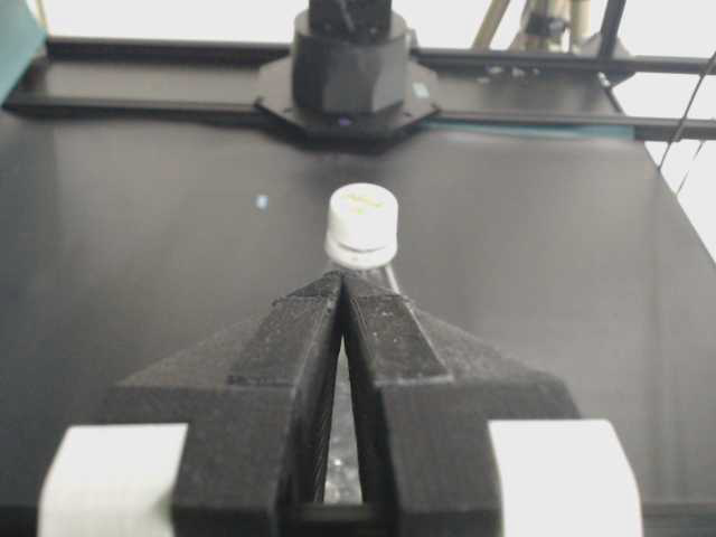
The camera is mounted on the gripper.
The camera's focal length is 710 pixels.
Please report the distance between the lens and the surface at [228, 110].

It's roughly 60.3 centimeters from the lens.

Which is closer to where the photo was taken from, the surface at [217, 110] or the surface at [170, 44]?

The surface at [217, 110] is closer to the camera.

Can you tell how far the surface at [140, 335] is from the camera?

Roughly 38.8 centimeters.

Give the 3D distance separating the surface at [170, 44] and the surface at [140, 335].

Somewhere around 41.6 centimeters.

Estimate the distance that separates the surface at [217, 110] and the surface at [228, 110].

Estimated: 1.0 centimeters.

